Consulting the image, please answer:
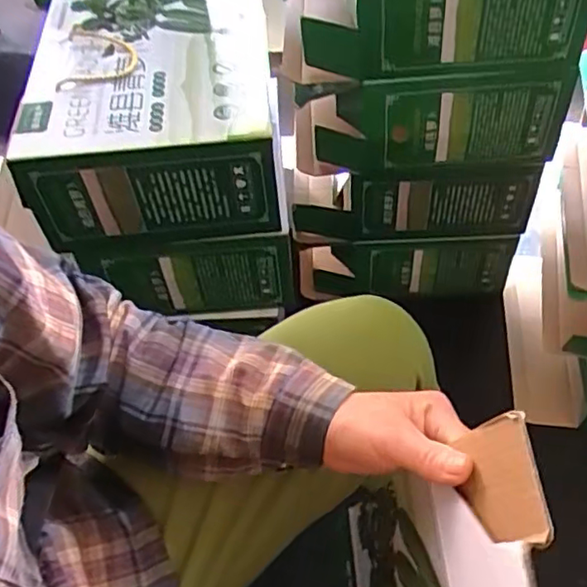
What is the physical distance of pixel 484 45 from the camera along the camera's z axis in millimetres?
717

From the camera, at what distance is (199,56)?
78.0 cm

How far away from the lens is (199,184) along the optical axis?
2.251 feet

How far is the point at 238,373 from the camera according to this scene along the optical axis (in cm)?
40.1

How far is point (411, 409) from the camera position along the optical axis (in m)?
0.363

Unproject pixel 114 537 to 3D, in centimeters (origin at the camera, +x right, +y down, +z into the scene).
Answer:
(-12.7, 17.4, 42.8)

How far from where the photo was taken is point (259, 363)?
411 millimetres

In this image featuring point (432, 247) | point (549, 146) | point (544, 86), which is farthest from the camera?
point (432, 247)

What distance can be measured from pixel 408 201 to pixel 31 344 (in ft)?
2.190

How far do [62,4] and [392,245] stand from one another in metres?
0.566

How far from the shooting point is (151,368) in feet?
1.339

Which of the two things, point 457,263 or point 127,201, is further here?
point 457,263

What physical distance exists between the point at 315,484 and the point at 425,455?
0.567ft

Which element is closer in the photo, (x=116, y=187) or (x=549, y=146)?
(x=116, y=187)

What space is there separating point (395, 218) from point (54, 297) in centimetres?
64.7

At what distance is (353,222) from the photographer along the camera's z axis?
0.936 metres

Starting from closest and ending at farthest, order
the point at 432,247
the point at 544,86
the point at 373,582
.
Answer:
the point at 373,582
the point at 544,86
the point at 432,247

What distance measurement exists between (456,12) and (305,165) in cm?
27.5

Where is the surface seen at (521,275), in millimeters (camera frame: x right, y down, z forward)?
(428, -34, 1116)

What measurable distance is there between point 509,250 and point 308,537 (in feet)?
1.820

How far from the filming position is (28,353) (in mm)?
342

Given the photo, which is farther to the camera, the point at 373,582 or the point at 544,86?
the point at 544,86

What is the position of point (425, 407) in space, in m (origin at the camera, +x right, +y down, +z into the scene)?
(0.081, 0.070, 0.362)
